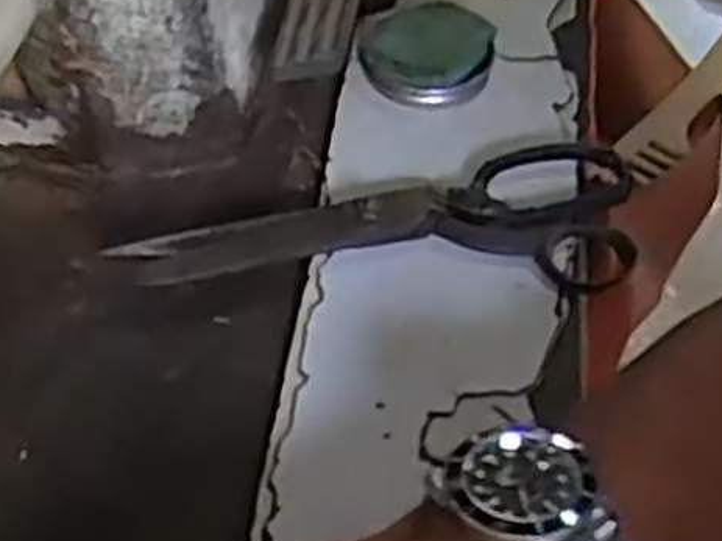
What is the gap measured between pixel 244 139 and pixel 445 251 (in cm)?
9.5

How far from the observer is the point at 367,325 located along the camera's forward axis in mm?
406

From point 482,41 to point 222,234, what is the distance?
0.461ft

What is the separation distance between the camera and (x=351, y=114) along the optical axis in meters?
0.475

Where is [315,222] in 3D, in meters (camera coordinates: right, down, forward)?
(-0.016, -0.018, 0.424)

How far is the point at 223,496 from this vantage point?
36.9cm

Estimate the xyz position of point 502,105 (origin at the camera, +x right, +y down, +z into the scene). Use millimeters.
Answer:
(58, -67, 474)

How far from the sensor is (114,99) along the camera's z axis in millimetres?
421

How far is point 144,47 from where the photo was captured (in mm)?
404

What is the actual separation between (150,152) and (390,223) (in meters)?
0.100

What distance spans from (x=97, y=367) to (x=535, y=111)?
0.663 ft

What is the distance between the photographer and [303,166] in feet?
1.528

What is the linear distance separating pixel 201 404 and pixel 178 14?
131 mm

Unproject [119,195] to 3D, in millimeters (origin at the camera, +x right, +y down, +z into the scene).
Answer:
(-93, -29, 457)

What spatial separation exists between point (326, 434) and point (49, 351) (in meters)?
0.102

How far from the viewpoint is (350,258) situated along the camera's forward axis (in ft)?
1.381

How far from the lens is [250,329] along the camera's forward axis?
411 mm

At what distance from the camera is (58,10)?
15.06 inches
